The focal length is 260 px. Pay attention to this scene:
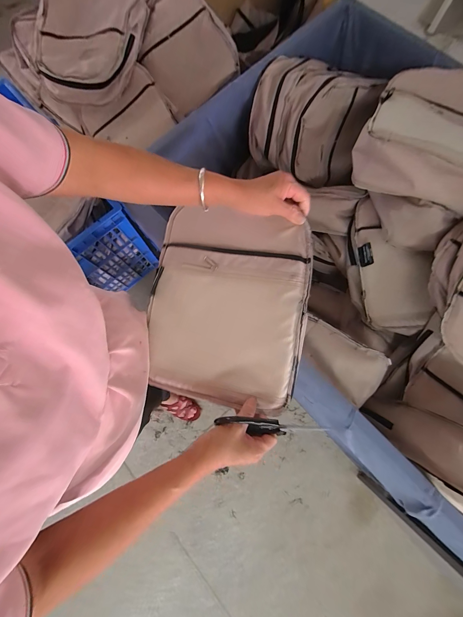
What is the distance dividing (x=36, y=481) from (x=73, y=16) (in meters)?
1.111

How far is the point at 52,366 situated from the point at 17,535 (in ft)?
0.415

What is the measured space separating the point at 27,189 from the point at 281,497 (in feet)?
4.239

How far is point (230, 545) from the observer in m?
1.054

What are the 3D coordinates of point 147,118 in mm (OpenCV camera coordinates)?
(-256, -577, 795)

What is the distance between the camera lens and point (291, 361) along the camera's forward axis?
0.416 metres

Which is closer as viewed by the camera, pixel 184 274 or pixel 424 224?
pixel 184 274

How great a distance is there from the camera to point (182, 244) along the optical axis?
1.640 feet

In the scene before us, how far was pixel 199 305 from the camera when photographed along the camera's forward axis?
1.572 feet

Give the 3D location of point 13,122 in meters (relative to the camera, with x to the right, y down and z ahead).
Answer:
(-0.197, -0.168, 0.238)

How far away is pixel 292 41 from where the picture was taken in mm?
794

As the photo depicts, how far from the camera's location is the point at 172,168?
15.05 inches

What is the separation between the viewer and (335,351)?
1.805 ft

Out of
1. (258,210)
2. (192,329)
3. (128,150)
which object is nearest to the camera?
(128,150)

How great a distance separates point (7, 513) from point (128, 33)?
105.6 centimetres

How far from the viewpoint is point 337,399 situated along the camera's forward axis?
500 mm

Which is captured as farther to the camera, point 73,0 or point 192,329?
point 73,0

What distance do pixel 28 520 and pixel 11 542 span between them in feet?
0.048

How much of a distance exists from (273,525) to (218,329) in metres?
1.052

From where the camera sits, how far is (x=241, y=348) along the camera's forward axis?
17.48 inches

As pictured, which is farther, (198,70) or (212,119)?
(198,70)

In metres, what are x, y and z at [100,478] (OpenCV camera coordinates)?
(-0.195, 0.253, 0.390)

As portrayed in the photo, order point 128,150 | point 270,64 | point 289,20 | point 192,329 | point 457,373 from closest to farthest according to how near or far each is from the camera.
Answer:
point 128,150 → point 192,329 → point 457,373 → point 270,64 → point 289,20
